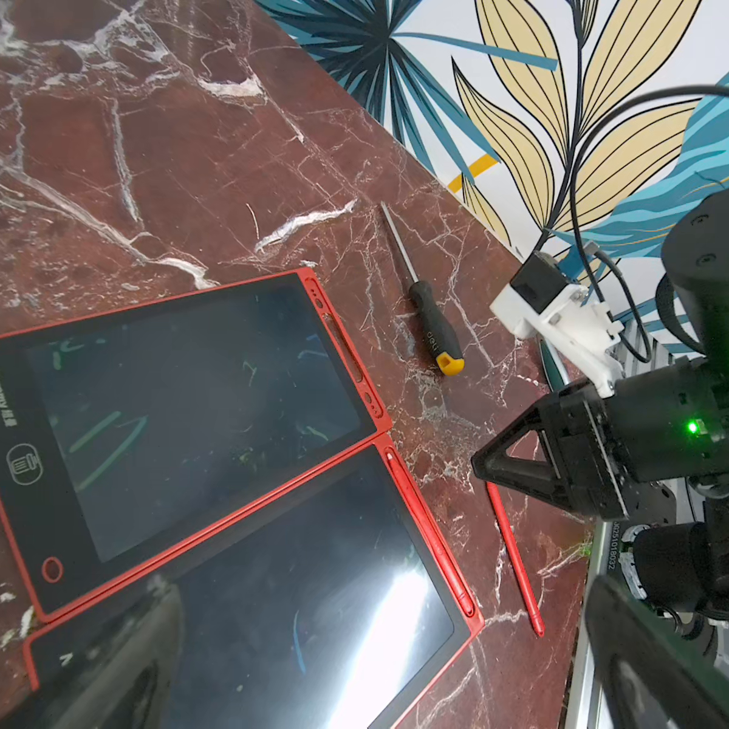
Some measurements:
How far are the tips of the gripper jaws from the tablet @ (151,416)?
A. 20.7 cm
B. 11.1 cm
A
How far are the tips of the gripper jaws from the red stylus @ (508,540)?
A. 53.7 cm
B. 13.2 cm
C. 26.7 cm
C
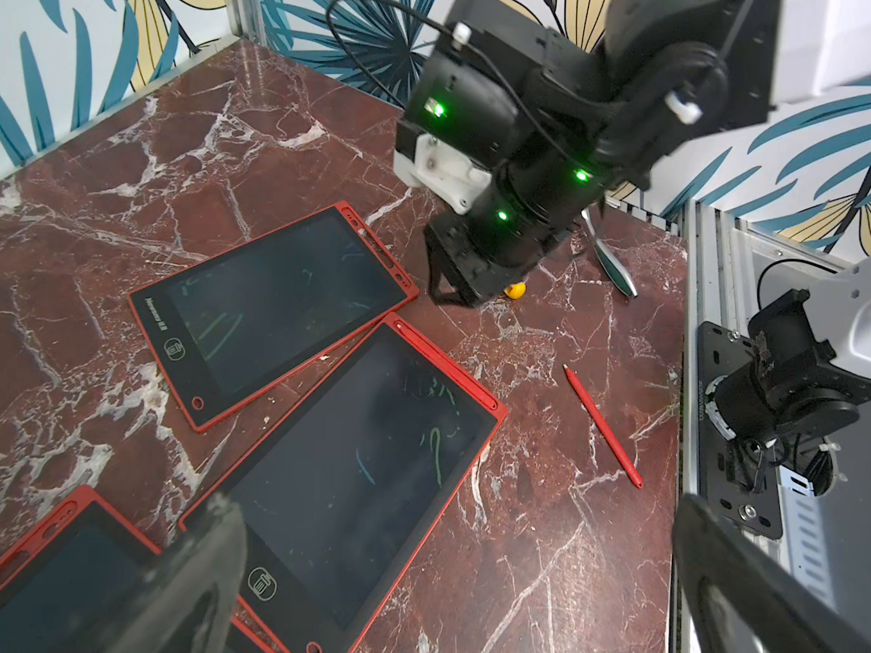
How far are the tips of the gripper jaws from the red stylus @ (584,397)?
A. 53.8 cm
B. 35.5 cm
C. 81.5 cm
B
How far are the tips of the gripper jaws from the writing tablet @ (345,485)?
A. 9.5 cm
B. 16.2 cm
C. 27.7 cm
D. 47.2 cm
C
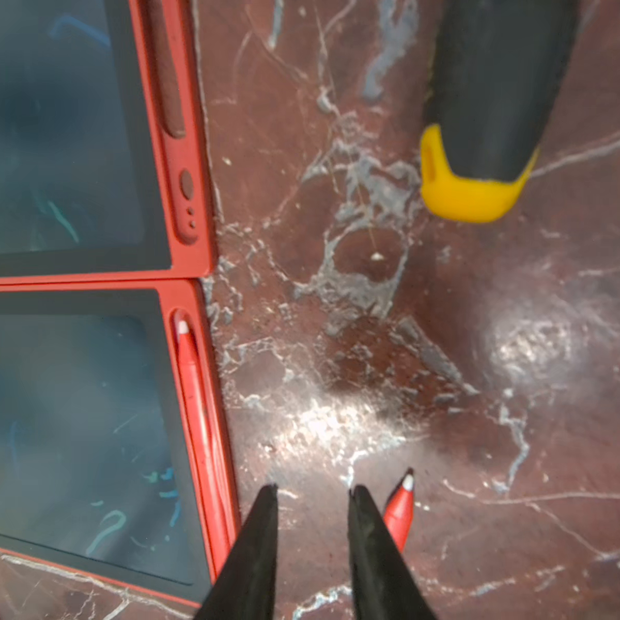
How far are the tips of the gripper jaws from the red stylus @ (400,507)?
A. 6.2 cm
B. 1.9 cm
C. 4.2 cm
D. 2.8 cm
C
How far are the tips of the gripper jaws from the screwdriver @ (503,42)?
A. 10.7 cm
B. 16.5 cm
A
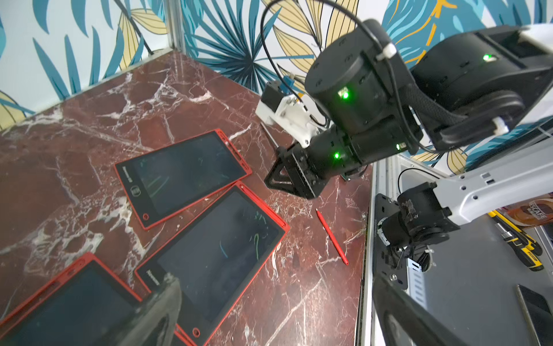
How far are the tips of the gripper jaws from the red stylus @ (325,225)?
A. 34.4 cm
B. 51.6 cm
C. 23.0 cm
A
